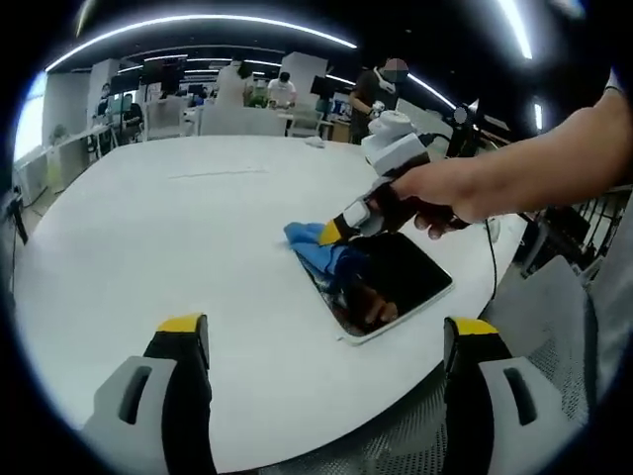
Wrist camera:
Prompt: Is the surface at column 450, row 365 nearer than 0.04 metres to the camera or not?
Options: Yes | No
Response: No

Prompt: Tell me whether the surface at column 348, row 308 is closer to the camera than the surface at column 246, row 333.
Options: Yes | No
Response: No

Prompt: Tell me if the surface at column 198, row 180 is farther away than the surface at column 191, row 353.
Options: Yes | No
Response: Yes

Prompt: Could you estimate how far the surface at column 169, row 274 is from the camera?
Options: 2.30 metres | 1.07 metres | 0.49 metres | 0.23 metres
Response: 0.23 metres

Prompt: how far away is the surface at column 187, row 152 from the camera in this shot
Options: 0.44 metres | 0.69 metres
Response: 0.69 metres

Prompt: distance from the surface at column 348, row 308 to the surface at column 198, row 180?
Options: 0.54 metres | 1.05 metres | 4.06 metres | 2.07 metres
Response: 0.54 metres

